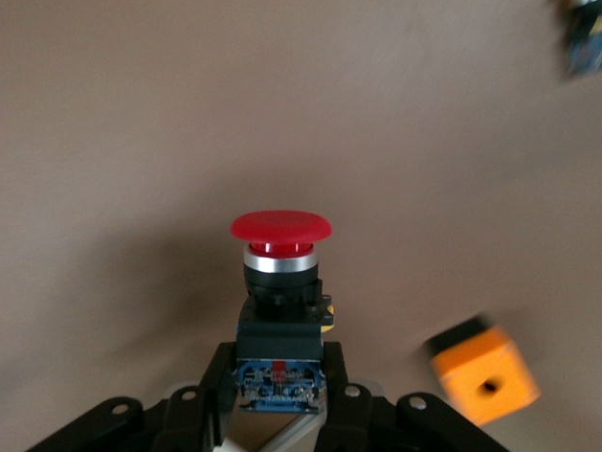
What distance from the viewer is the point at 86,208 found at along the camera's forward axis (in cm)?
40.3

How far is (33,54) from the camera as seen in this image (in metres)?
0.361

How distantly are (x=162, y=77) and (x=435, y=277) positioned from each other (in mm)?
357

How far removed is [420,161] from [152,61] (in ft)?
0.932

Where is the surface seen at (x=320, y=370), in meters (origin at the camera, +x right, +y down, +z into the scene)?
(0.007, 0.056, 0.144)

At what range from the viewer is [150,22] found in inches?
13.79

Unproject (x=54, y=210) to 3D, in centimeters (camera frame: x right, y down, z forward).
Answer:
(-27.0, -1.7, 40.4)

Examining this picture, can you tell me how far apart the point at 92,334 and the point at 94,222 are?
0.469ft

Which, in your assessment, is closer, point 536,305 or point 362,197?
point 362,197

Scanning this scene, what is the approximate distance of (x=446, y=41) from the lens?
1.138ft

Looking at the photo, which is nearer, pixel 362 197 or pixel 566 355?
pixel 362 197

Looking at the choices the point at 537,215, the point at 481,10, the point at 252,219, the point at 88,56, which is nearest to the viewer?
the point at 252,219

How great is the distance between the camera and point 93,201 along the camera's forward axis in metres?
0.400

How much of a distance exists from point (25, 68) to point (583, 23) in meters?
0.523

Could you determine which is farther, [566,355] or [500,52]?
[566,355]

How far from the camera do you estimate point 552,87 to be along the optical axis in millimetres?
355

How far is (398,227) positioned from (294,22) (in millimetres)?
229

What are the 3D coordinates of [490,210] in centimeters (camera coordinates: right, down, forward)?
(20.2, -1.7, 39.1)

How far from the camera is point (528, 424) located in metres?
0.468

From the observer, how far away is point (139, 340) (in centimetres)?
44.7

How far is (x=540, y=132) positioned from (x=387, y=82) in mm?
163

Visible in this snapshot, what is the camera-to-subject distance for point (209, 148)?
0.382 metres

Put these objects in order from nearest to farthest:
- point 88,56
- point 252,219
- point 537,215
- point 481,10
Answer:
point 252,219 → point 481,10 → point 88,56 → point 537,215
